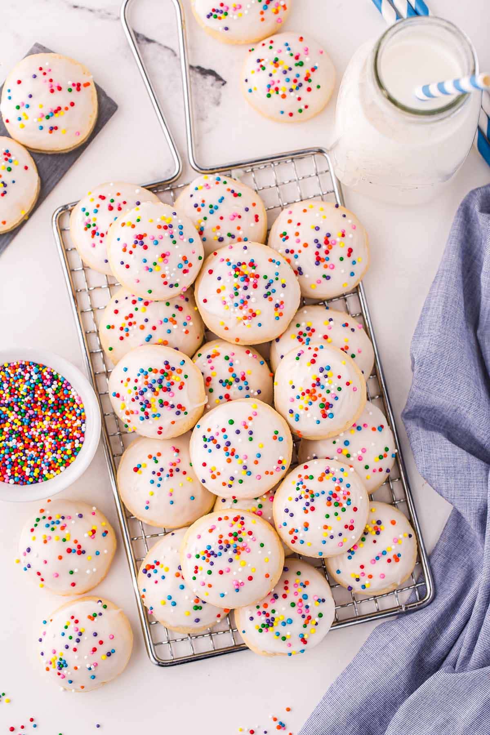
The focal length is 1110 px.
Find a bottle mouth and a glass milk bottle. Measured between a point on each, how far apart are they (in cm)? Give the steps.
Bottle mouth: at (449, 39), depth: about 57.0 cm
Glass milk bottle: at (402, 121), depth: about 57.3 cm
Offset in the image plane: about 4.8 cm
Depth offset = 57.3 - 57.0 = 0.3 cm
Distance = sqrt(offset in the image plane^2 + depth offset^2) = sqrt(4.8^2 + 0.3^2) = 4.8 cm
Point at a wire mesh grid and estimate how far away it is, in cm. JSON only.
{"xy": [115, 439], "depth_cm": 65.6}
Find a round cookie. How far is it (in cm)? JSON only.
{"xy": [247, 293], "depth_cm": 61.2}
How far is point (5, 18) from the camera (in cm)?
65.8
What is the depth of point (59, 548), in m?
0.63
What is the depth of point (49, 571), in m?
0.63
